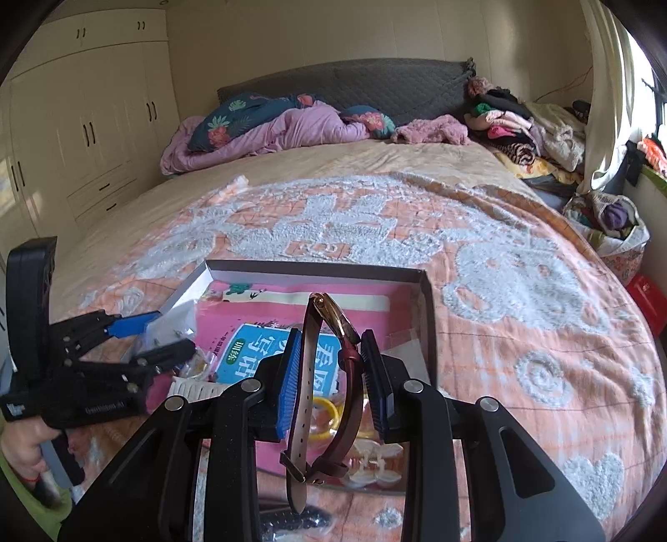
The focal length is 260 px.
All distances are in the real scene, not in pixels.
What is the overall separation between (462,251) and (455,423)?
1.134ft

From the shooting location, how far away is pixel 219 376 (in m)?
0.223

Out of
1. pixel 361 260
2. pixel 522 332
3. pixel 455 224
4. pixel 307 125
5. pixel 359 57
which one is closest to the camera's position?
pixel 522 332

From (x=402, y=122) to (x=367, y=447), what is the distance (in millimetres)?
1908

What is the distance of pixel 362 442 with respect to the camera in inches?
5.57

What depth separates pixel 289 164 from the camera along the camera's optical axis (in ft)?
3.198

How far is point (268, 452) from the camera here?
0.537 feet

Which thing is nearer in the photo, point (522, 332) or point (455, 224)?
point (522, 332)

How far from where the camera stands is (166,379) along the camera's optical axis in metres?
0.221

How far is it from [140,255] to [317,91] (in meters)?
1.783

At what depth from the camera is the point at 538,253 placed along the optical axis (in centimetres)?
32.1

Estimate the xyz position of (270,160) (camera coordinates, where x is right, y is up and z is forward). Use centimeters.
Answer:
(-29.1, 54.4, 112.1)

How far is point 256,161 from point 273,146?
23.1cm

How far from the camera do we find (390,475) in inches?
4.80

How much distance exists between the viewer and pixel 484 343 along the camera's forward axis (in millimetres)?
219

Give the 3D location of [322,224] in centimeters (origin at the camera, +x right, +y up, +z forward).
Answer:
(-1.6, 9.1, 46.5)

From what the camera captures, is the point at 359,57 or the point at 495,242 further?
the point at 359,57
